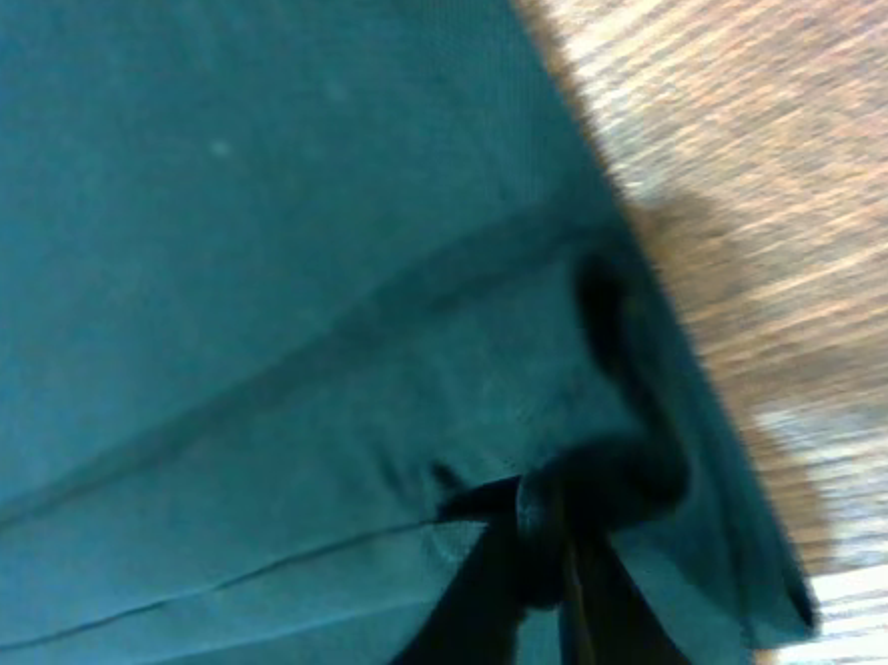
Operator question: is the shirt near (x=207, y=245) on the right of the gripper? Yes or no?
no

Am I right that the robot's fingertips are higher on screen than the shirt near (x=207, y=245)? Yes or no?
no

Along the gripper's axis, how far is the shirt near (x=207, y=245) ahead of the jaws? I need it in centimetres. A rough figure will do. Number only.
5

